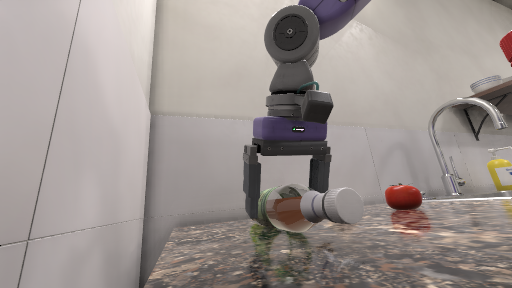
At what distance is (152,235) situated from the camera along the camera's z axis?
1.565 feet

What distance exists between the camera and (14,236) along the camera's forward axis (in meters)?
0.11

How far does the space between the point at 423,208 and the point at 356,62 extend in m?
0.76

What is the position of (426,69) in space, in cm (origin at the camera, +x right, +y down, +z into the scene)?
(97.8, -42.7, 114.6)

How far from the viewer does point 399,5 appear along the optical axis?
1.27 m

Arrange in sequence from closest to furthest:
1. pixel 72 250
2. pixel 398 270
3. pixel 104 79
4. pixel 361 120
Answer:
pixel 398 270 → pixel 72 250 → pixel 104 79 → pixel 361 120

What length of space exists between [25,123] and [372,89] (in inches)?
42.71

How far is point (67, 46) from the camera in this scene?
6.30 inches

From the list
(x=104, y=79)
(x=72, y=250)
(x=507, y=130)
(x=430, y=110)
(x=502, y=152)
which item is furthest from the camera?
(x=507, y=130)

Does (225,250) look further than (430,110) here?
No

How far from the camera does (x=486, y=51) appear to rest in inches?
59.88

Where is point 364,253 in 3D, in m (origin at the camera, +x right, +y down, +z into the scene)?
(0.075, 0.076, 0.139)

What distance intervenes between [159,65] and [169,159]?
303 mm

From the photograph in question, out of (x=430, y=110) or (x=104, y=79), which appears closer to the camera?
(x=104, y=79)

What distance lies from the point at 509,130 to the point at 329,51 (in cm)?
134.9

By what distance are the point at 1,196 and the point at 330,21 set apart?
313 millimetres

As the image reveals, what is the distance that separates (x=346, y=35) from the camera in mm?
990

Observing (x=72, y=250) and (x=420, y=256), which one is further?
(x=72, y=250)

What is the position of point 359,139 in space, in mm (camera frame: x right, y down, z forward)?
(412, -18, 795)

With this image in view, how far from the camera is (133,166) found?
14.80 inches

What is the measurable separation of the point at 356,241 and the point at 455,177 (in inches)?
35.93

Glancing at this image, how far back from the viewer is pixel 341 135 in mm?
770

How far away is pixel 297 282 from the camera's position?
0.10 m
